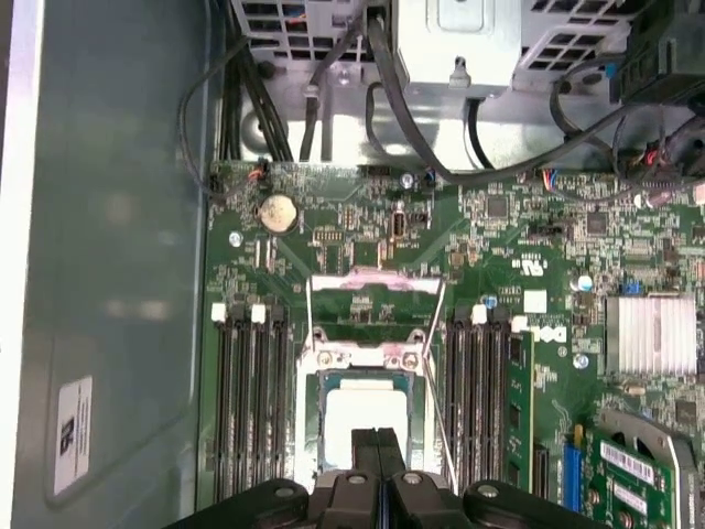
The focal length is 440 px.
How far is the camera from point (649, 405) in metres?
0.24

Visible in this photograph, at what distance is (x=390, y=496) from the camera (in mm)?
109

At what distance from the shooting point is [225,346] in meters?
0.24

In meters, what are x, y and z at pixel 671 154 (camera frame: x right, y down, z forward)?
(0.181, -0.064, 0.244)

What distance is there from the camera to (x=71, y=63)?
0.386 ft

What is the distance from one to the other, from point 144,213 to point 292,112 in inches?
4.99

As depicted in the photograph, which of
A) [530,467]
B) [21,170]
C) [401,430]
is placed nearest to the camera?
[21,170]

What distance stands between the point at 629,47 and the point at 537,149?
2.80 inches

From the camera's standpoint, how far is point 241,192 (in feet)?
0.80

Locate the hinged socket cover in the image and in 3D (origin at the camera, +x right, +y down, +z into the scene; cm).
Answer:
(376, 278), at (1.4, 0.5, 24.1)

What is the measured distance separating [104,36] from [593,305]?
25.6 centimetres

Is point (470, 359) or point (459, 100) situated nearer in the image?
point (470, 359)

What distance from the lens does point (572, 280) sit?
0.25 metres

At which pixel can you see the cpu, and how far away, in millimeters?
(359, 418), 230 millimeters

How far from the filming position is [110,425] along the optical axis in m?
0.15

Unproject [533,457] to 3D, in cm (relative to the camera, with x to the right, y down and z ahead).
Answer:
(9.8, 10.1, 23.2)

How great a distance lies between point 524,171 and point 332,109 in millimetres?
117

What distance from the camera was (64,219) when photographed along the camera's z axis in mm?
119

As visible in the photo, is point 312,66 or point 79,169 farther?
point 312,66
